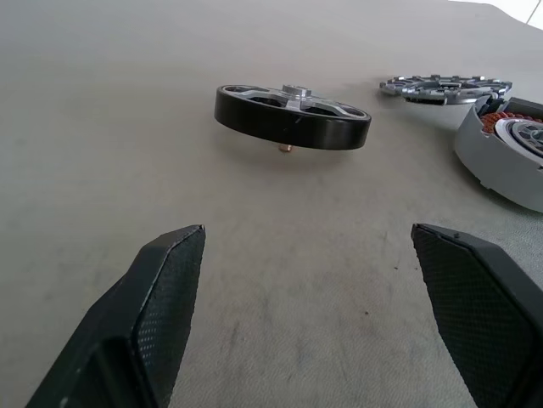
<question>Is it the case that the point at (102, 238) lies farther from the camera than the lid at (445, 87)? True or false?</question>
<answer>false</answer>
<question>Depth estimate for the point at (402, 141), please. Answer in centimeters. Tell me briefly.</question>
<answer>It's roughly 21.4 centimetres from the lens.</answer>
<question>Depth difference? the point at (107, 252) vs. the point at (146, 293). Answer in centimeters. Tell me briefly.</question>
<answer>The gap is 5.8 centimetres.</answer>
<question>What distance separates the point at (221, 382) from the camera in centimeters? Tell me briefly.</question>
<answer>The point at (221, 382) sits about 9.2 centimetres away.</answer>
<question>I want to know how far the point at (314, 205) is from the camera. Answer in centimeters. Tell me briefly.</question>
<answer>It's roughly 15.7 centimetres from the lens.</answer>
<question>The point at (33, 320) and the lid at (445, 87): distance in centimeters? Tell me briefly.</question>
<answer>Best guess: 28.1 centimetres.</answer>
